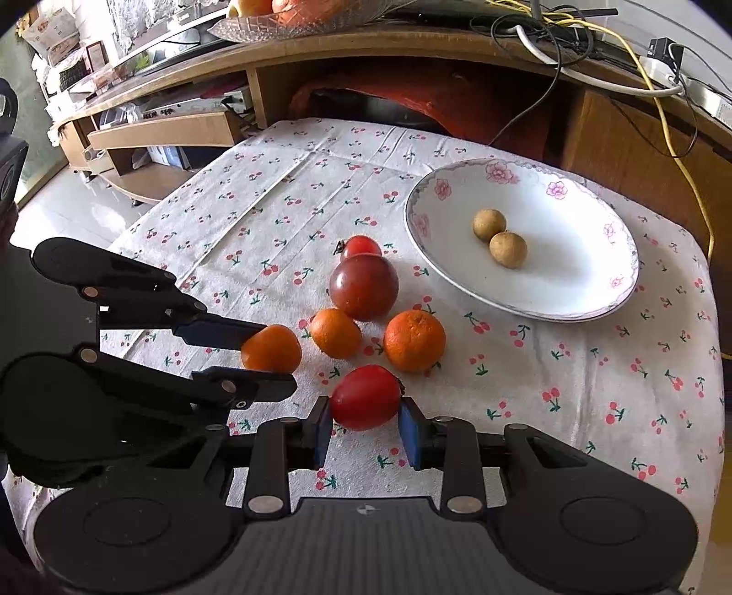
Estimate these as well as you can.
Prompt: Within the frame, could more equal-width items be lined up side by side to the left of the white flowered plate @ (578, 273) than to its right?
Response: Yes

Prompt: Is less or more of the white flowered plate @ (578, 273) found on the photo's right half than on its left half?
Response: More

